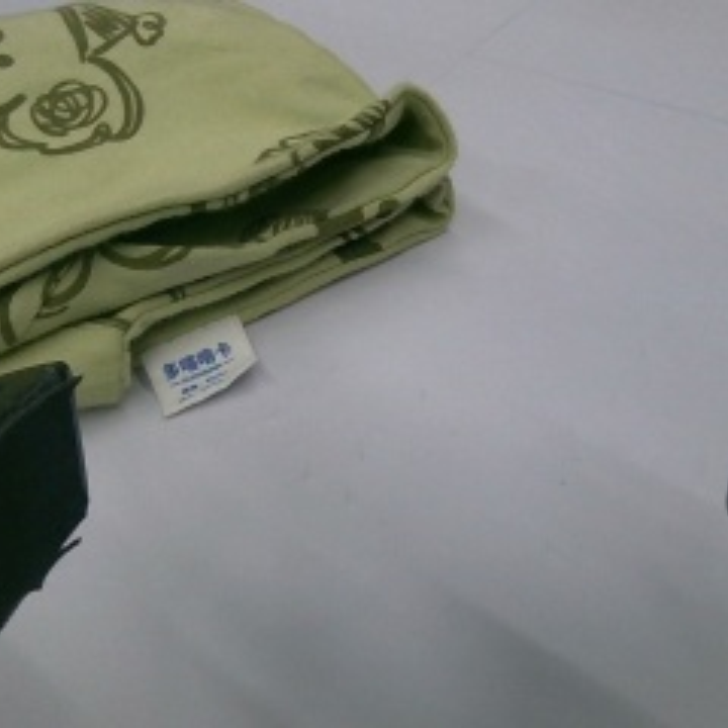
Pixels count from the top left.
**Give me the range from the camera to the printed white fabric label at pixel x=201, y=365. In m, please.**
0.158 metres.

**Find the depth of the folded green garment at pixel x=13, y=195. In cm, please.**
About 15.4 centimetres.

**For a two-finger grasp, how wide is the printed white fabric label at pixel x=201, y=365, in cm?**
Something like 2.5 centimetres.

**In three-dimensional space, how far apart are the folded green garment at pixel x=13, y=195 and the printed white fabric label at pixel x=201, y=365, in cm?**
About 5.9 centimetres apart.

